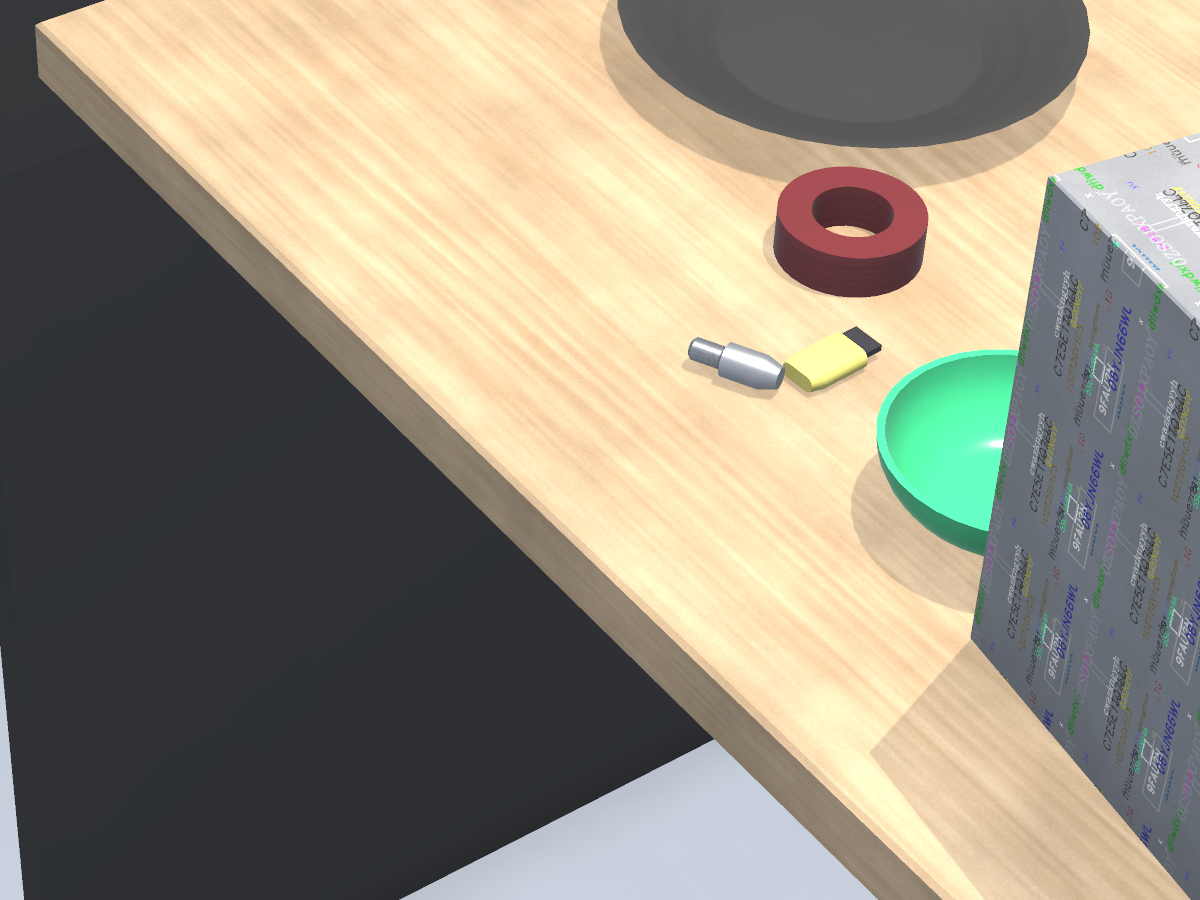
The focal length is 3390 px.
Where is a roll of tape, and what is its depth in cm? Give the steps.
Location: (847, 255)
Endpoints: (775, 224), (925, 240)
Size in the image = √((925 - 775)² + (240 - 224)²) = 151 px
Real size ≈ 5.7 cm
Distance = focal length · real size / size in the image = 3390 · 5.7 / 151 = 128.0 cm
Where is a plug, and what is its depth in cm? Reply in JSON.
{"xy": [831, 359], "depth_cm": 125.1}
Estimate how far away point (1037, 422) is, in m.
1.07
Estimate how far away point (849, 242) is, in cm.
128.7
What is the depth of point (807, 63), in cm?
140.3
